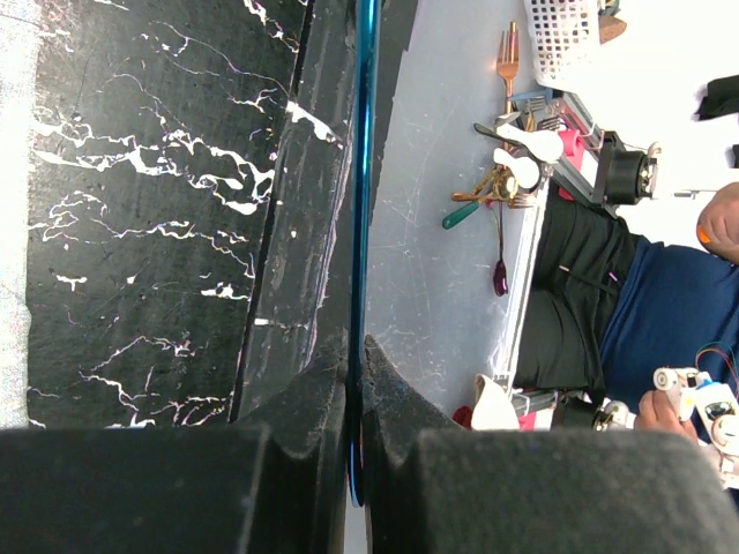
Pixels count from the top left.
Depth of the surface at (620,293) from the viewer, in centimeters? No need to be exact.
Roughly 98 centimeters.
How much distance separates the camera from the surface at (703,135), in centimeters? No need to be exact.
Its depth is about 195 centimeters.
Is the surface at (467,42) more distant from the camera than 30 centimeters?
Yes.
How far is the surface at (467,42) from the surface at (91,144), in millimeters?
Around 455 millimeters, point to point.
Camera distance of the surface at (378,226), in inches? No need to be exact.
20 inches or so.
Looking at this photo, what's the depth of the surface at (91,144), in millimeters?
I'd estimate 282 millimeters.
